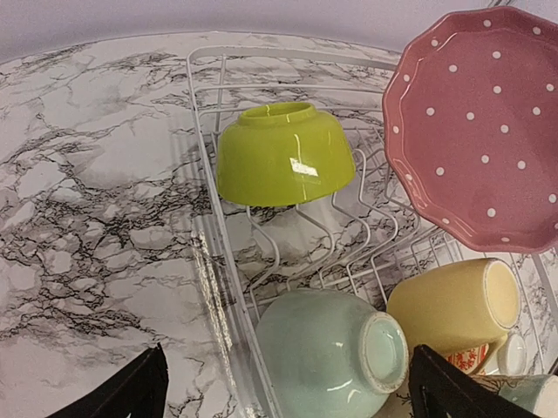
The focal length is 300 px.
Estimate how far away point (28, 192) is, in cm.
21.9
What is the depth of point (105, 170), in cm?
25.7
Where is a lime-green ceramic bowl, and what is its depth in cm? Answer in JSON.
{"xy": [283, 156], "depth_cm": 18.5}
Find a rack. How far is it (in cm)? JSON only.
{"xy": [396, 246], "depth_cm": 31.7}
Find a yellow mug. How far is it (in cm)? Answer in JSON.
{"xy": [459, 306], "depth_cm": 17.8}
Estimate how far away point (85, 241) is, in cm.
22.3
